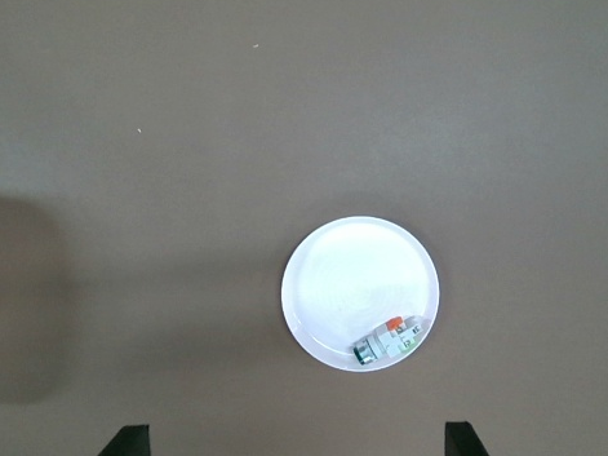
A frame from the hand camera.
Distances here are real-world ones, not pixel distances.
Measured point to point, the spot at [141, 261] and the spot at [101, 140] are 0.149 metres apart.
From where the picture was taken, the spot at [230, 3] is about 0.581 metres away.
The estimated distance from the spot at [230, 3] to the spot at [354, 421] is 0.516 metres.
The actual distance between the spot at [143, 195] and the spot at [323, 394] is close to 0.323 metres.
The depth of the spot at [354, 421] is 0.606 metres.
